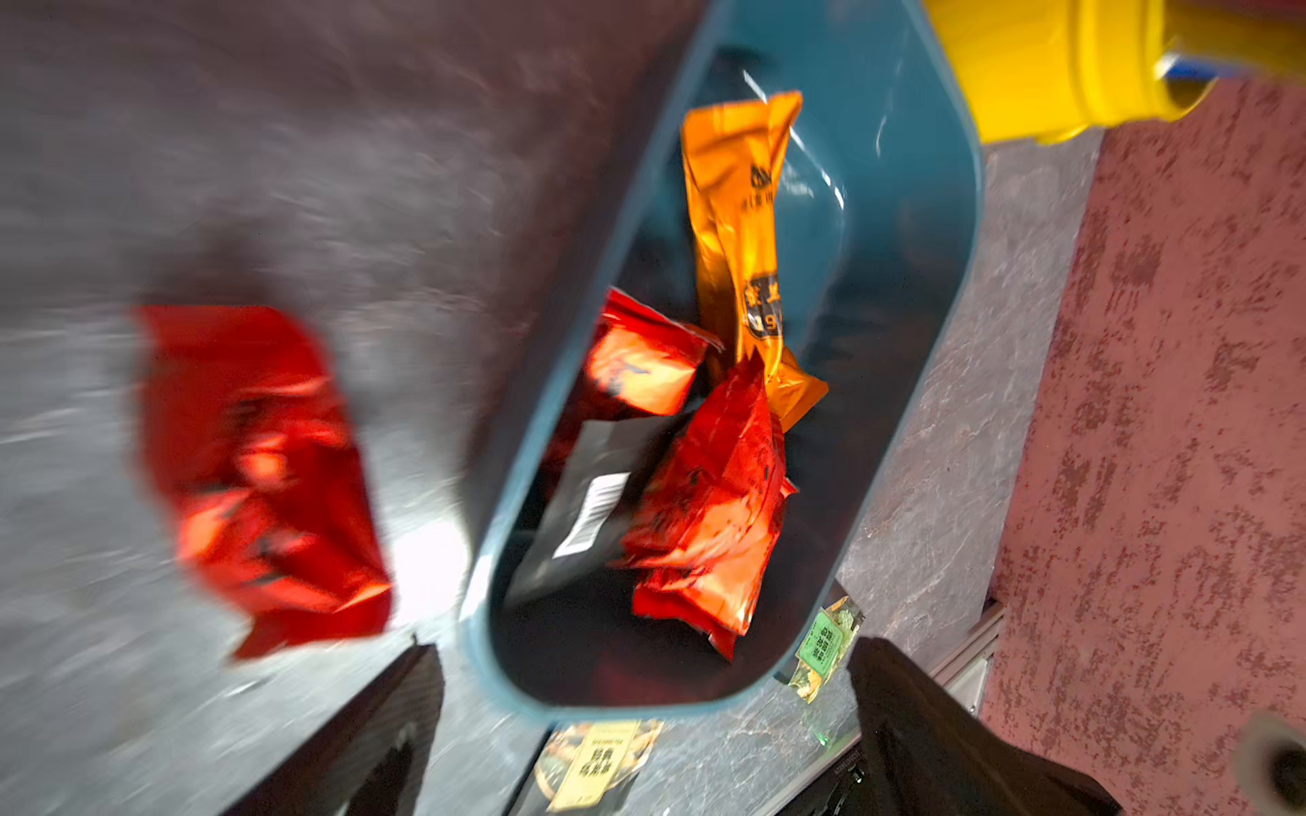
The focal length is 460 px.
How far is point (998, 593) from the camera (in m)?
0.584
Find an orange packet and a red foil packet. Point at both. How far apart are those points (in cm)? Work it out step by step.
Orange packet: at (732, 137), depth ≈ 16.4 cm
Red foil packet: at (247, 440), depth ≈ 11.0 cm
Gap in the image plane ≈ 15.9 cm
Depth gap = 16.4 - 11.0 = 5.4 cm
Total distance = √(gap in the image plane² + depth gap²) = √(15.9² + 5.4²) = 16.8 cm
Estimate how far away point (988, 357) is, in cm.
38.2
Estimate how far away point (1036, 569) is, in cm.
54.5
